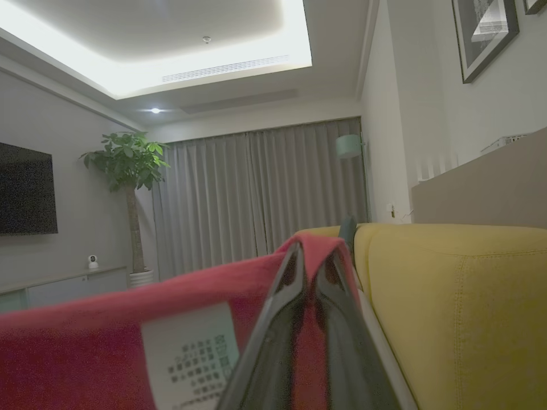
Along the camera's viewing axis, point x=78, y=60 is 2.97 m out.
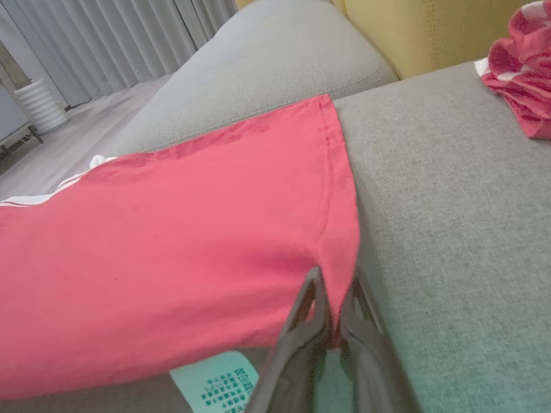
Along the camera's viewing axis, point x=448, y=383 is 0.12 m out.
